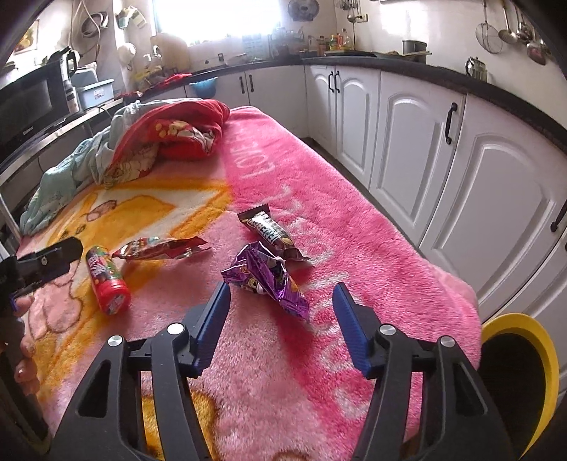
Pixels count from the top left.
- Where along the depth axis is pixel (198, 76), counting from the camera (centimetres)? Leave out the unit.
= 108.1
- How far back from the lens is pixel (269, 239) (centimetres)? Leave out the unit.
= 18.5
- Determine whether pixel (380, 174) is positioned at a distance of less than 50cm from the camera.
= no
